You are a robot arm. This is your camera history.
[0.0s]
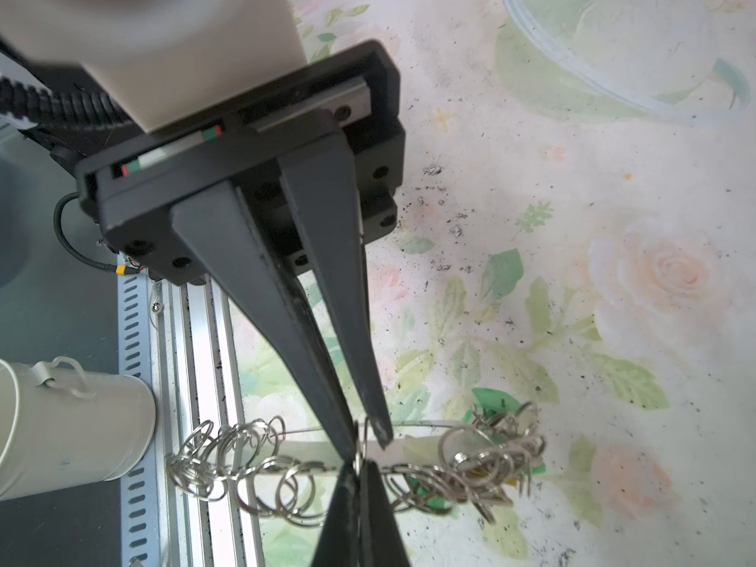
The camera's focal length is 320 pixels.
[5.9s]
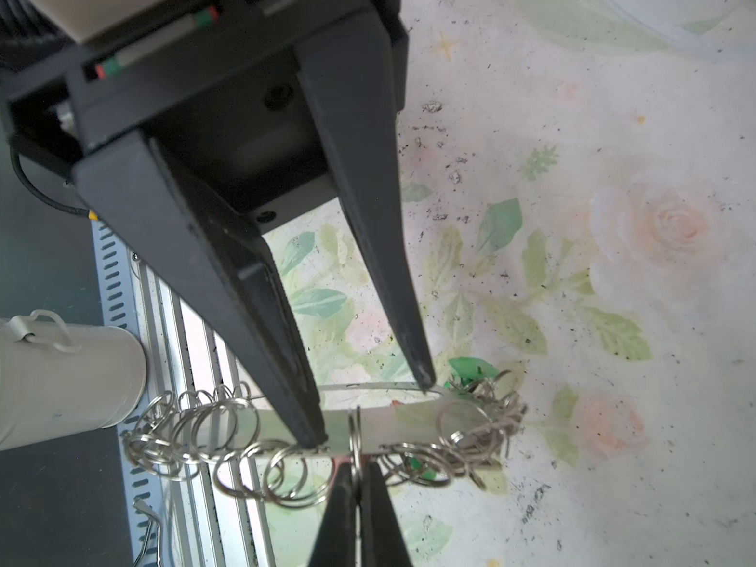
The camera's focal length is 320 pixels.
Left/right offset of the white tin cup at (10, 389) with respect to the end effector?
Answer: Should be 22.5 centimetres left.
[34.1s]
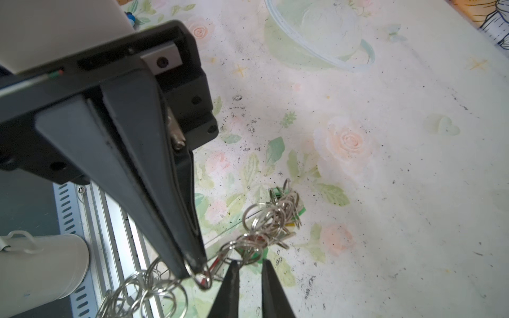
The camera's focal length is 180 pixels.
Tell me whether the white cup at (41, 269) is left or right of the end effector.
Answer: Left, judging by the image.
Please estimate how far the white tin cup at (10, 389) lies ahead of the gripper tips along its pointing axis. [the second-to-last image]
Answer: Around 10.3 centimetres forward.
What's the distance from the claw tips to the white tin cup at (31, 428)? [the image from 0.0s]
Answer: 25.6 centimetres, roughly.
